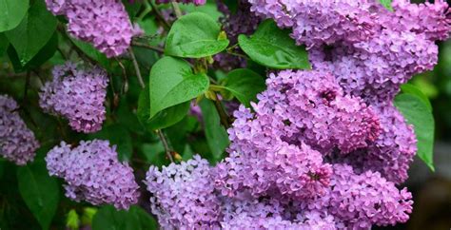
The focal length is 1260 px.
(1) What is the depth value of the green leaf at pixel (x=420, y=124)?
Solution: ~145.5 centimetres.
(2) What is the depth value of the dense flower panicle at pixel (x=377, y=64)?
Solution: ~127.8 centimetres.
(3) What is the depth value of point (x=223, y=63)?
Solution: ~141.9 centimetres.
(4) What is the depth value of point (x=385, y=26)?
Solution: ~130.5 centimetres.
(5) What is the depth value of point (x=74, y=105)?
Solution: ~128.0 centimetres.
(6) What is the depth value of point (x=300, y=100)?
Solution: ~122.6 centimetres.
